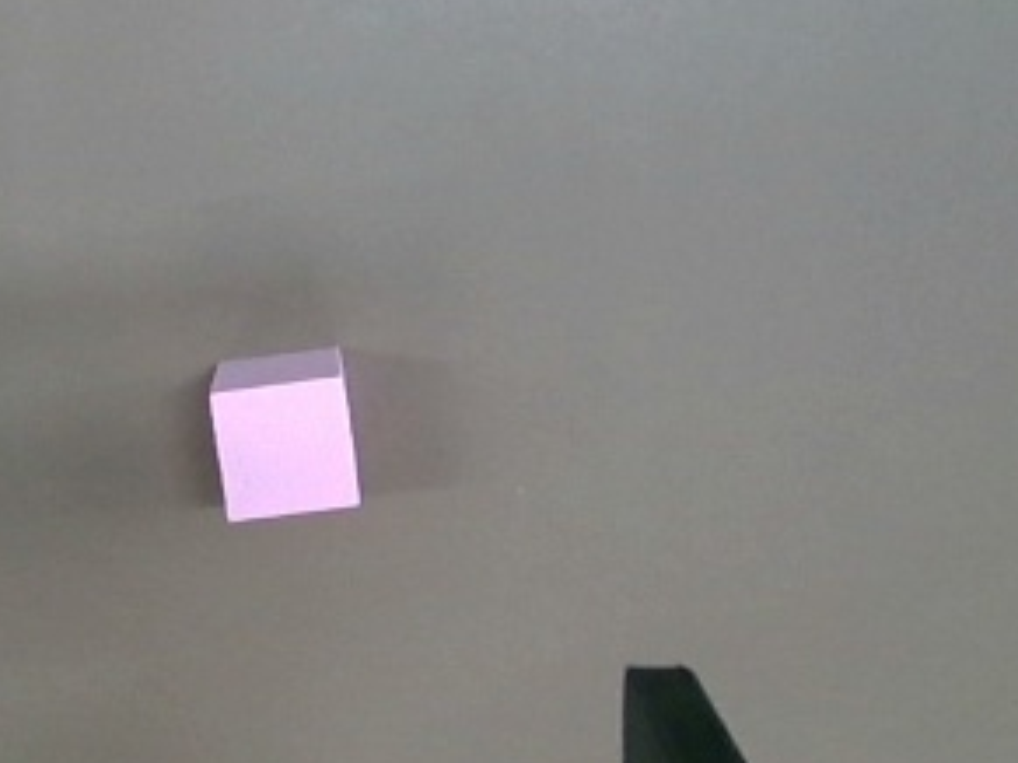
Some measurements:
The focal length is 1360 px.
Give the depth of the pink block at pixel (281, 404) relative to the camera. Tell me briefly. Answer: It's roughly 23.8 inches from the lens.
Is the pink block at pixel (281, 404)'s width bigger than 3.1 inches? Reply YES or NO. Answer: NO
